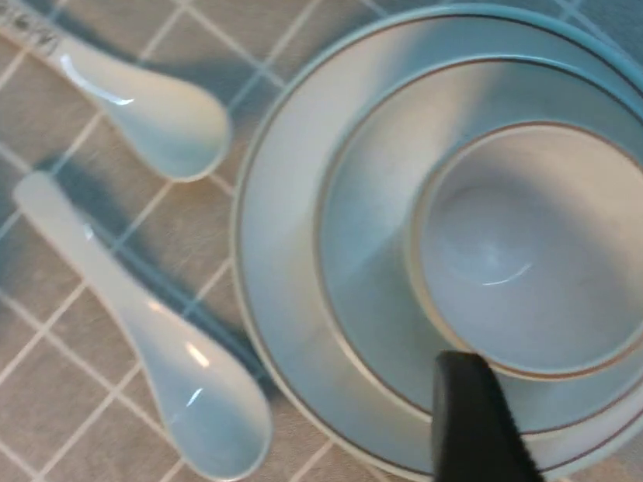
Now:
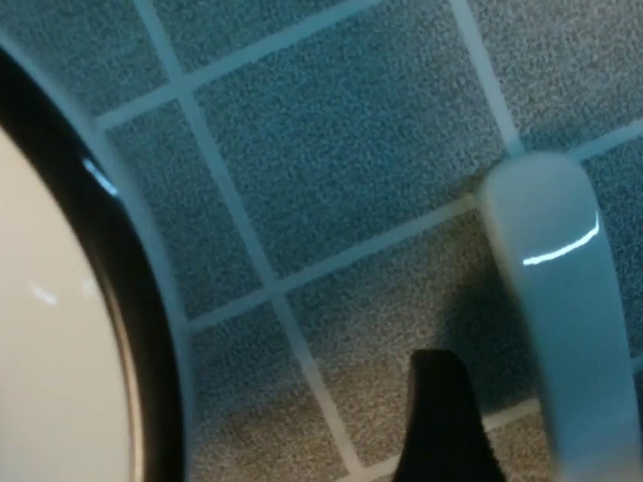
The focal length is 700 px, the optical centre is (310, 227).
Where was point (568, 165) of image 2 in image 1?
[42, 175]
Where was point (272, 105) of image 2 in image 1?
out of view
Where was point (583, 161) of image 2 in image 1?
[58, 169]
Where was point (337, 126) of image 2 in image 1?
out of view
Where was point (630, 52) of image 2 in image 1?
[54, 122]
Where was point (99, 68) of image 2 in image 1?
out of view
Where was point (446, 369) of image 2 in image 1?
on the gripper
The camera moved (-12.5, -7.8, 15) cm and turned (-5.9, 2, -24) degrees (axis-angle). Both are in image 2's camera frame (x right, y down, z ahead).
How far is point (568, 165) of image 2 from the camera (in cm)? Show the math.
Match in image 1: (42, 175)
Lens distortion: small
Without the rotation = (42, 175) rotated by (5.9, -2, 24) degrees = (70, -11)
Parallax in x = 70 - 568 = -498 px
Pixels from centre = 70 - 310 = -240 px
Depth = (focal length * move right - pixels from centre * move ahead) / parallax = (700 * (-12.5) - (-240) * 15) / (-498) = (-8750 - (-3600)) / (-498) = -5150 / (-498) = 10.3 cm
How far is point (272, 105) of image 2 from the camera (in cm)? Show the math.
Match in image 1: out of view, so can't triangulate
Depth by eye ≈ 10.9 cm
